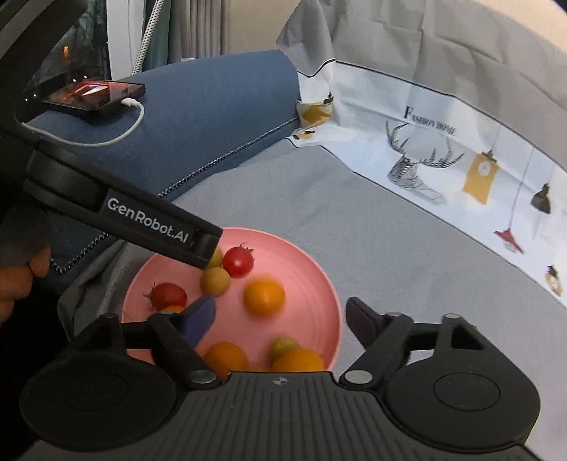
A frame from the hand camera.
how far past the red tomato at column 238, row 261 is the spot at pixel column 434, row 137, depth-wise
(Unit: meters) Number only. 0.191
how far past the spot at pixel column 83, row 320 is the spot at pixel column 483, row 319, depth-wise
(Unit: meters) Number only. 0.056
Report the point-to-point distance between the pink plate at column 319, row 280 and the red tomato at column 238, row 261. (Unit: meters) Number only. 0.081
